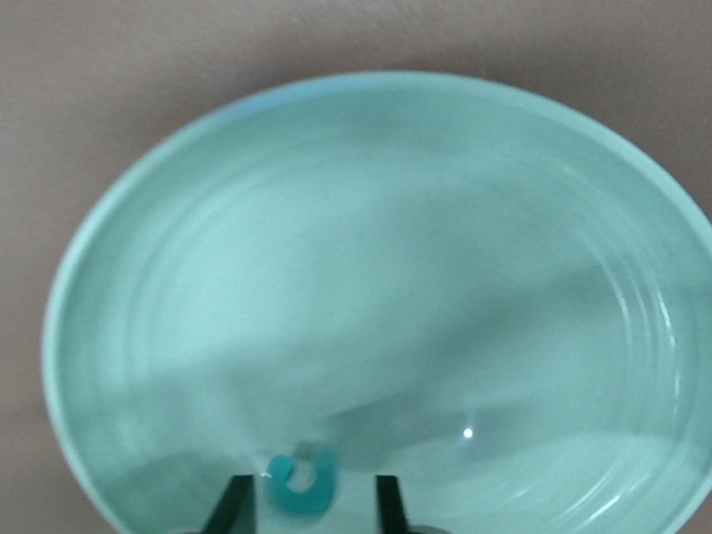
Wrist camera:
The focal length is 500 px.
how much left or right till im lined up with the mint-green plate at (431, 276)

Looks like 1.4 in right.

